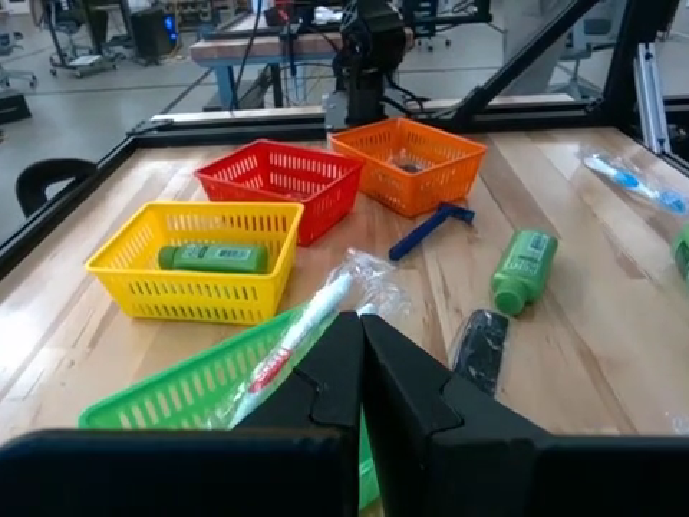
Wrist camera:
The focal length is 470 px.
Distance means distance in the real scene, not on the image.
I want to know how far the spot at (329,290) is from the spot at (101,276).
18.9 centimetres

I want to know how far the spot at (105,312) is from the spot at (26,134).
393.4 centimetres

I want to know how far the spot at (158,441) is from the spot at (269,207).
39.2 centimetres

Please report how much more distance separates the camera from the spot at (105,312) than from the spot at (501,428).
33.0 centimetres

